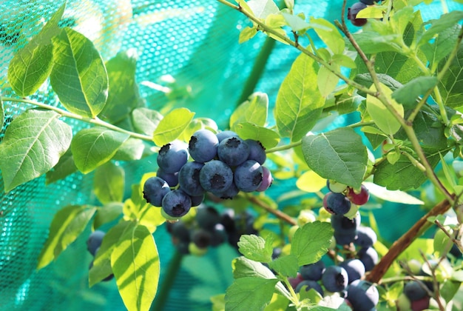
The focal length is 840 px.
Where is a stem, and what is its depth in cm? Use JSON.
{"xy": [405, 241], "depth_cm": 45.6}
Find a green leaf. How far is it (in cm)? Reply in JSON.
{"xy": [78, 74], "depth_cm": 43.1}
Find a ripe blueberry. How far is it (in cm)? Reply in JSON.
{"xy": [216, 176], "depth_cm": 39.1}
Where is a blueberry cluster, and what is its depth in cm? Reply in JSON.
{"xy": [206, 170], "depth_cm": 39.2}
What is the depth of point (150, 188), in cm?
40.9
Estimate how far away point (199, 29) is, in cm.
60.8
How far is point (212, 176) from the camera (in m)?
0.39
